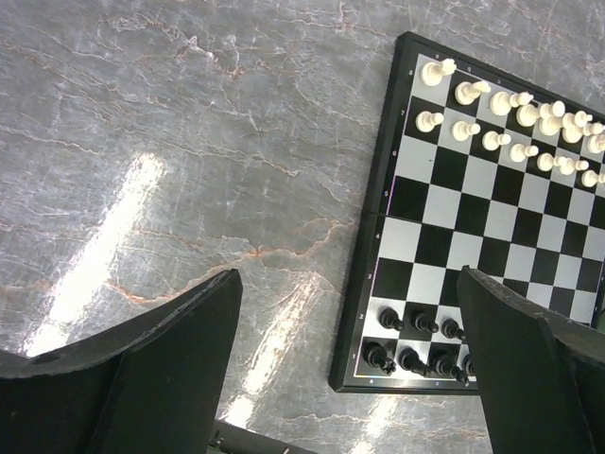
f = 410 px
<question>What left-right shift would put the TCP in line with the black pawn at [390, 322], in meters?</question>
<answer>right 0.031</answer>
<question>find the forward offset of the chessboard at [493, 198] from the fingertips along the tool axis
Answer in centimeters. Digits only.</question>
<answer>16.5</answer>
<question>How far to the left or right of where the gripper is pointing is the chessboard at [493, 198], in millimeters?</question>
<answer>right 124</answer>
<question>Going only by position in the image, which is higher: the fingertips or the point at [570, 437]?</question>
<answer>The fingertips</answer>
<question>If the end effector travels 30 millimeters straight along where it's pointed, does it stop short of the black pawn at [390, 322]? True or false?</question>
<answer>True</answer>
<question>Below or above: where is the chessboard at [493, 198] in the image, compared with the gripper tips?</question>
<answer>Above</answer>
